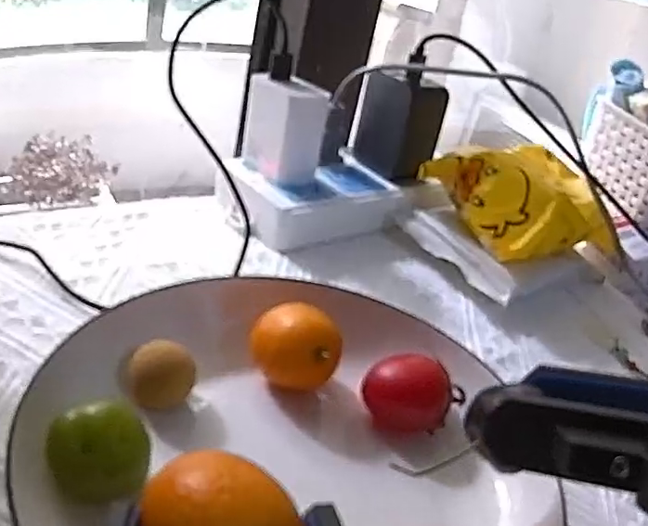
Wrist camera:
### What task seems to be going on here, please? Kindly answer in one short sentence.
A robot gripper seems to be handling fruit on a plate.

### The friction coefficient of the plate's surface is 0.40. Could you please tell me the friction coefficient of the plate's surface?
It is 0.40

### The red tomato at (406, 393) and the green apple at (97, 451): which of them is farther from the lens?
the red tomato

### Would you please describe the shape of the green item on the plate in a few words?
Round, like a ball

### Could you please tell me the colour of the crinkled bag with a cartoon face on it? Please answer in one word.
Yellow

